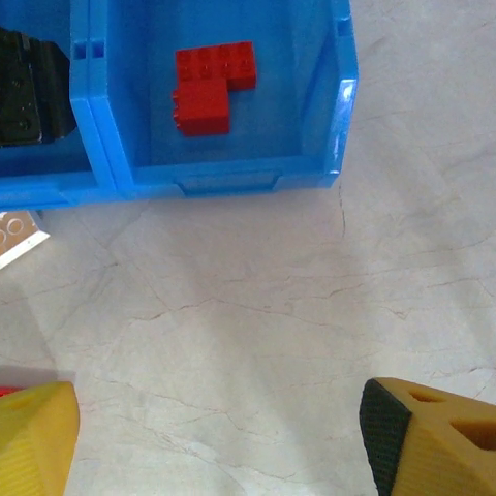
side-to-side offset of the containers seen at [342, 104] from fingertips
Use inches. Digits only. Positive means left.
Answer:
-2.8
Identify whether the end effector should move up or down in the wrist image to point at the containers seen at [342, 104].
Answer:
up
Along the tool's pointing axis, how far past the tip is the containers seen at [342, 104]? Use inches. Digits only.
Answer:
7.0
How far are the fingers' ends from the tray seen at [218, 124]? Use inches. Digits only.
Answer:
10.4
